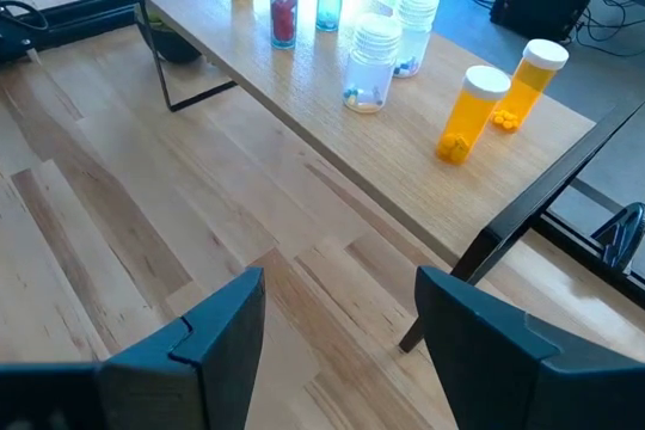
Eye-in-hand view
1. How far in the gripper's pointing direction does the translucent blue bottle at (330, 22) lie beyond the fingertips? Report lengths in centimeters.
Looks like 29.9 cm.
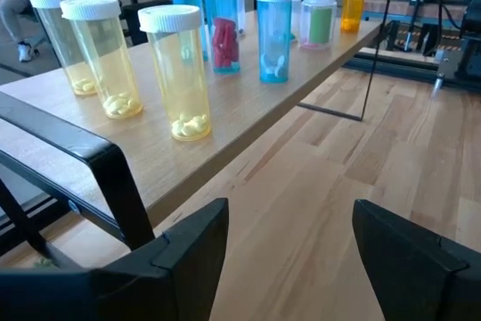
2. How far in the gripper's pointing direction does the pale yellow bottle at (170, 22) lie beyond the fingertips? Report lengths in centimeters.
Looks like 3.4 cm.
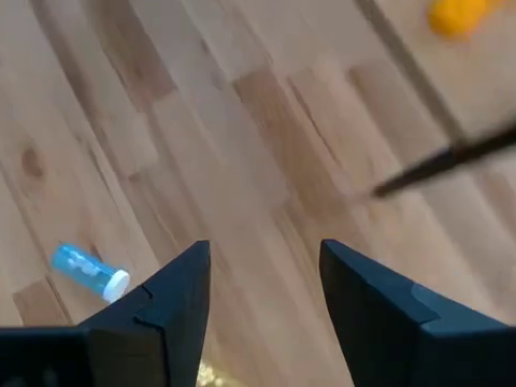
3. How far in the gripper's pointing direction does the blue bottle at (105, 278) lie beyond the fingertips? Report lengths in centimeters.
Looks like 14.6 cm.
